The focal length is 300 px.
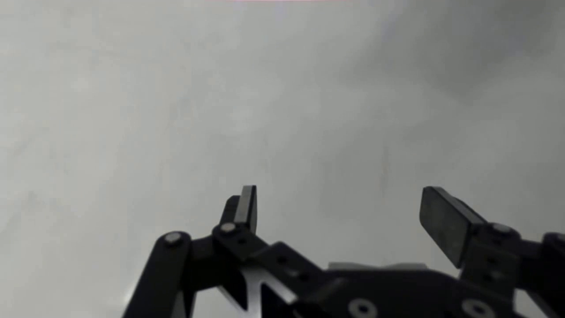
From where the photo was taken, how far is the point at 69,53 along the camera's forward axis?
0.415m

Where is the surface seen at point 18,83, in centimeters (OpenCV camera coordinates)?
(-35.1, -10.2, 41.0)

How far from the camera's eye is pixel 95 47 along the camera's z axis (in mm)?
417

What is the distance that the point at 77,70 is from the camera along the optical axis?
0.414 m

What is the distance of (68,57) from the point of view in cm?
41.5

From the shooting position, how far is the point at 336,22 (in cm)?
42.9

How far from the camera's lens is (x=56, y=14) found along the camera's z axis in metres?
0.418

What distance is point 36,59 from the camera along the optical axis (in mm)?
413

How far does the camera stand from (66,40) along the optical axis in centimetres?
41.7

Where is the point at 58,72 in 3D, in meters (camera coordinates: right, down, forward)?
(-0.300, -0.118, 0.413)

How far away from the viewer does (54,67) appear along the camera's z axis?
1.355 feet
